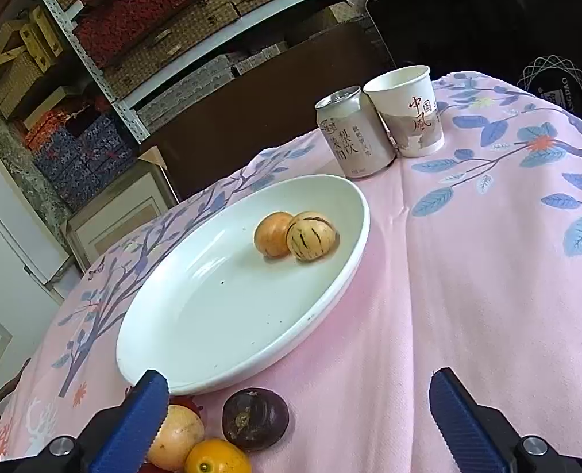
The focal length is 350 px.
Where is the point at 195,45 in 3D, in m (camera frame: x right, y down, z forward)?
(-0.321, -0.648, 1.037)

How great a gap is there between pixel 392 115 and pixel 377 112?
0.027 m

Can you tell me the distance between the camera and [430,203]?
0.272 metres

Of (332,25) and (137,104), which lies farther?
(137,104)

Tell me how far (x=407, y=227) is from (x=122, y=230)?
132.7 centimetres

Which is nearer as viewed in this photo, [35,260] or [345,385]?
[345,385]

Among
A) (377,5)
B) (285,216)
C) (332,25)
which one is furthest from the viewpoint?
(332,25)

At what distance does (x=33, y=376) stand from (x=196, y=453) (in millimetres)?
454

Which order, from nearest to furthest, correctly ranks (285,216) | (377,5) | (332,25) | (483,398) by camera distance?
(483,398)
(285,216)
(377,5)
(332,25)

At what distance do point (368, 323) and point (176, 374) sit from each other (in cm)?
15.5

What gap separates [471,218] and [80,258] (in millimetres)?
1633

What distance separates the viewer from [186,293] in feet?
1.175

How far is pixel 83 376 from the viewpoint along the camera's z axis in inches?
13.93

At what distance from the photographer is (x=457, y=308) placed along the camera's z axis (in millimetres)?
181

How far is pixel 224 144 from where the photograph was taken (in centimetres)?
119.1

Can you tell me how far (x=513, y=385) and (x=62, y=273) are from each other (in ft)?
5.658

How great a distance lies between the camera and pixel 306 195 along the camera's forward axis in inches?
14.13

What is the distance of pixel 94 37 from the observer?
935 mm

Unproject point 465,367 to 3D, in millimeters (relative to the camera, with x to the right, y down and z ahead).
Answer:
(87, 63, 151)

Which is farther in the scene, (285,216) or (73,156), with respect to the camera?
(73,156)

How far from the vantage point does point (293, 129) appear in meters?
1.135

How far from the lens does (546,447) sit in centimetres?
5.5

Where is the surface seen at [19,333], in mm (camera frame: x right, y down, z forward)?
(-1120, 356, 1093)
